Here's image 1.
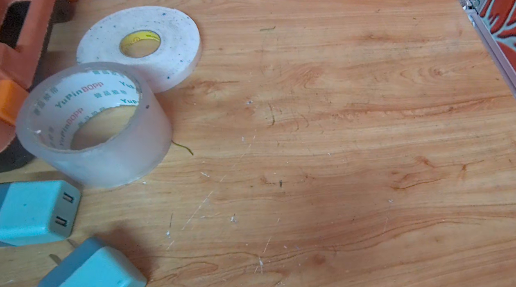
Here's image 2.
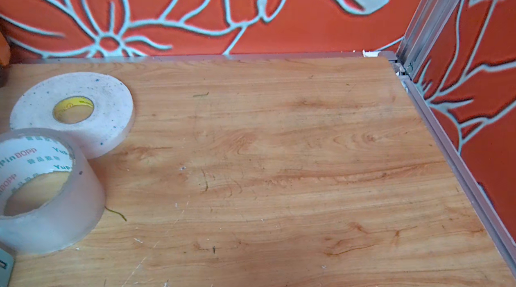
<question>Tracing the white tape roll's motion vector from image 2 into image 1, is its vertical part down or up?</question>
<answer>up</answer>
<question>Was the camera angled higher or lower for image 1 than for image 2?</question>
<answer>lower</answer>
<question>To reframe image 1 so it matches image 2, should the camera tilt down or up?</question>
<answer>up</answer>
